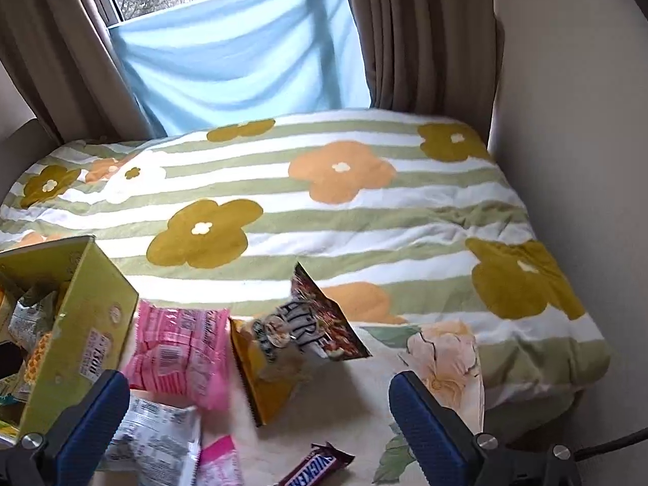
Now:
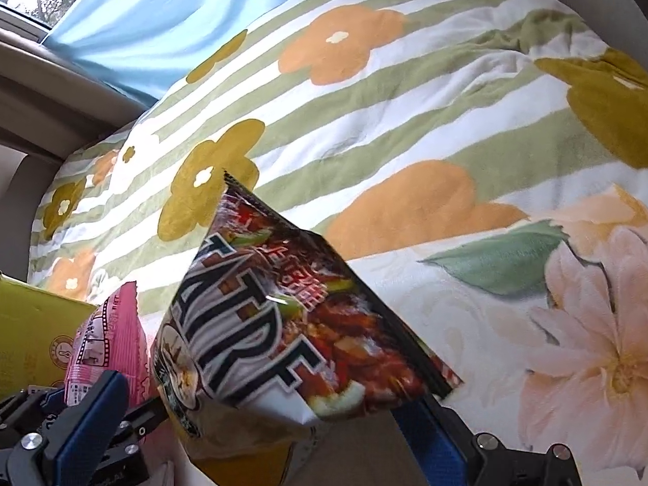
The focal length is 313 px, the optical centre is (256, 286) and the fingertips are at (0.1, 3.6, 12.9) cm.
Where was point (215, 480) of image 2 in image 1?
[259, 393]
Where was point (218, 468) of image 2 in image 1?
[263, 387]
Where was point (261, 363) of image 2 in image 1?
[312, 336]
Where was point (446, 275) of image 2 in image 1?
[367, 333]
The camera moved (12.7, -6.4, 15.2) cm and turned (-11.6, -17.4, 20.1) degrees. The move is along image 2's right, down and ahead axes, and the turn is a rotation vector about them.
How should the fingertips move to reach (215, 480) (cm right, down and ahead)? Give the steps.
In image 1: (259, 393)
Lens distortion: too large to triangulate
Depth by eye ~ 11.9 cm
Right of the camera ~ -1.8 cm
Down from the camera ~ 8.6 cm
Offset = (right, down, depth) - fingertips = (-1.8, 8.6, 11.9) - (0.1, 3.6, 12.9) = (-1.9, 5.0, -1.0) cm
Would closing now pinch that exact spot? no
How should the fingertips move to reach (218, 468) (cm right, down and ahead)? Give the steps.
In image 1: (263, 387)
Lens distortion: too large to triangulate
Depth by eye ~ 11.8 cm
Right of the camera ~ -1.6 cm
Down from the camera ~ 7.9 cm
Offset = (right, down, depth) - fingertips = (-1.6, 7.9, 11.8) - (0.1, 3.6, 12.9) = (-1.7, 4.3, -1.1) cm
Would closing now pinch that exact spot? no
